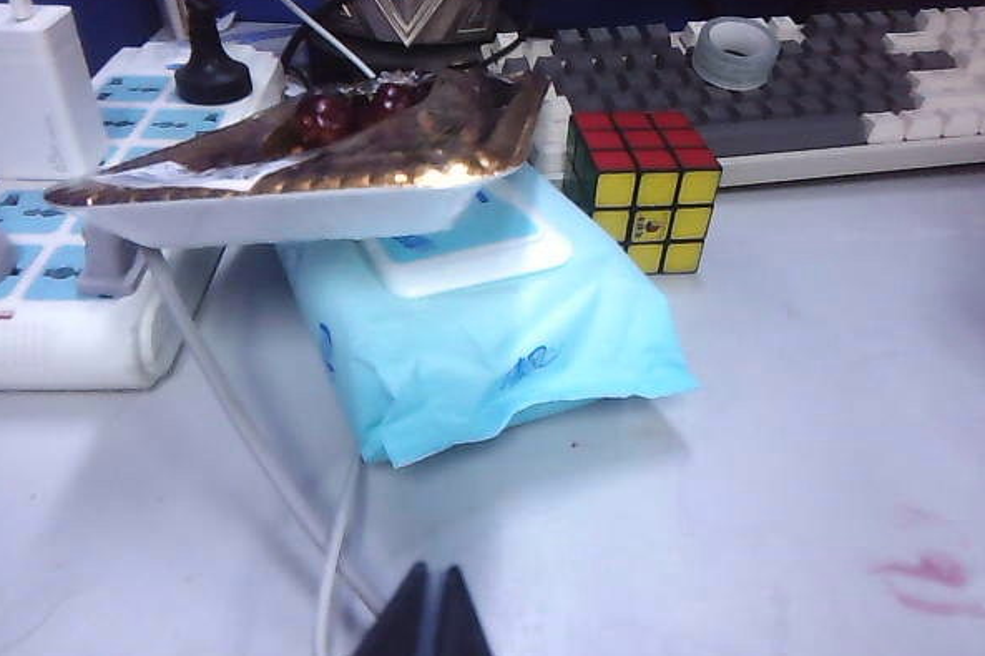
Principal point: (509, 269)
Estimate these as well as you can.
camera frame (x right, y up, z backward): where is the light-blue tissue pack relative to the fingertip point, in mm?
[-15, 4, -145]
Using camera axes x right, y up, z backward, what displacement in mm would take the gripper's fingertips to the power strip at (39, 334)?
[-158, 15, -175]
